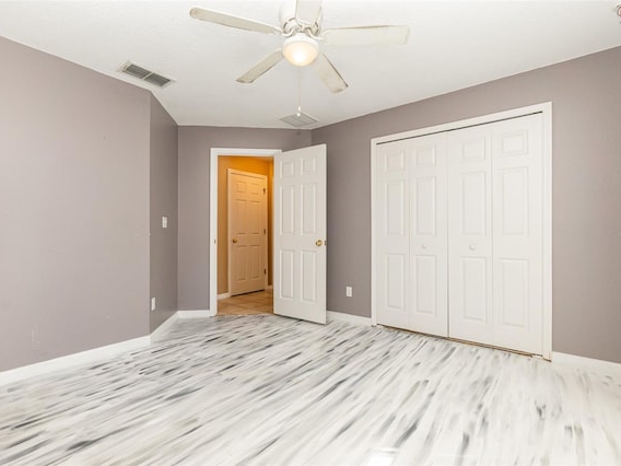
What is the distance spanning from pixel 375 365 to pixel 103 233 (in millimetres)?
2639

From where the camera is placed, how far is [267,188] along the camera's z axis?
21.2 ft

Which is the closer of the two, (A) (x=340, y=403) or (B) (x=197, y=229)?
(A) (x=340, y=403)

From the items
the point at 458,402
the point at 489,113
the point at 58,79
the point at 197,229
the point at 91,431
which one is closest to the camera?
the point at 91,431

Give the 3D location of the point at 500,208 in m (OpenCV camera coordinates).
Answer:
(1.74, -0.23, 3.09)

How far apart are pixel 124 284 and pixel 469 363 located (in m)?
3.14

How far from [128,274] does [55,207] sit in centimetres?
82

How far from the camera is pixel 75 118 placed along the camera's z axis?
2.75 m

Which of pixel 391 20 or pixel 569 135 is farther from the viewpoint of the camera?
pixel 569 135

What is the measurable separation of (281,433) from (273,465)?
258 millimetres

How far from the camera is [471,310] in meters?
3.26

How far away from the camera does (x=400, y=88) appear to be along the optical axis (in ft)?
10.7

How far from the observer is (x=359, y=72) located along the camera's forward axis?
293 centimetres

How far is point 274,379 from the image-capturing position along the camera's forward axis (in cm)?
249

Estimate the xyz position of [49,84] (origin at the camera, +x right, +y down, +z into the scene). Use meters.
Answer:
(-2.11, -1.19, 2.61)

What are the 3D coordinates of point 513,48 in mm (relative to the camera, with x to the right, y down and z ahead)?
(1566, -1424, 2599)

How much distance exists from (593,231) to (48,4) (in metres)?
4.19

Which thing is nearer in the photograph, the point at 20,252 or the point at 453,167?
the point at 20,252

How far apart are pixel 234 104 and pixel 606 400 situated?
3.97m

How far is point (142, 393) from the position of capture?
88.3 inches

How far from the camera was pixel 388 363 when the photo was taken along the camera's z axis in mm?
2810

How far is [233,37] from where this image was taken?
2.38 metres

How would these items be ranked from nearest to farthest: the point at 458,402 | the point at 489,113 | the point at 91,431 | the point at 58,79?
1. the point at 91,431
2. the point at 458,402
3. the point at 58,79
4. the point at 489,113
